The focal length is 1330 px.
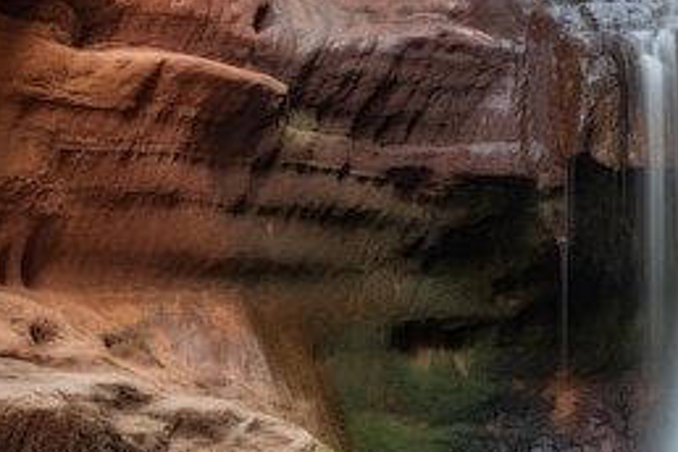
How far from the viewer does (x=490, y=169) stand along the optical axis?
38.7ft

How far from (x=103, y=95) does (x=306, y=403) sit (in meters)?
2.88

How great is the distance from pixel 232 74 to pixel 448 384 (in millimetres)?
3466

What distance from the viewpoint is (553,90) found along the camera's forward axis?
39.1 feet

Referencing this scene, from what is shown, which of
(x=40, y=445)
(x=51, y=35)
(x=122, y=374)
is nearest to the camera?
(x=40, y=445)

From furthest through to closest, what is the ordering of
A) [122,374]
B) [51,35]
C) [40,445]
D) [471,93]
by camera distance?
1. [471,93]
2. [51,35]
3. [122,374]
4. [40,445]

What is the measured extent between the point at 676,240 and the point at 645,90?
1.37 m

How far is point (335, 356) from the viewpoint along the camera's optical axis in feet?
38.1

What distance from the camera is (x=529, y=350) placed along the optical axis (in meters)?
12.3

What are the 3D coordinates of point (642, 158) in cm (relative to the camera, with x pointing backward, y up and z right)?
(-1147, 59, 265)

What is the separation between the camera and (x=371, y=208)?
38.9ft

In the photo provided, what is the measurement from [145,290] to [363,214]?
215 centimetres

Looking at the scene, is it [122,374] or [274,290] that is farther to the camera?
[274,290]

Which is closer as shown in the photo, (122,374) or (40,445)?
(40,445)

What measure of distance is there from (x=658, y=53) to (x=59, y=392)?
7.23m

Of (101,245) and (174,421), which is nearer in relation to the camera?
(174,421)

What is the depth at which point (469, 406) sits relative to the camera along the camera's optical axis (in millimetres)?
11983

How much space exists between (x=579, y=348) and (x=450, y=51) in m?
3.01

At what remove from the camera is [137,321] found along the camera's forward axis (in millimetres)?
10299

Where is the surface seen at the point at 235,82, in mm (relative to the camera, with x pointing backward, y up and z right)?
(-10622, 1120, -800)

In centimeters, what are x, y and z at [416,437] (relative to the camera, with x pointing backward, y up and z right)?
(-1168, -185, 68)

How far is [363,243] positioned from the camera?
11850 mm

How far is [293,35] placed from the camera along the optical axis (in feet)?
38.7
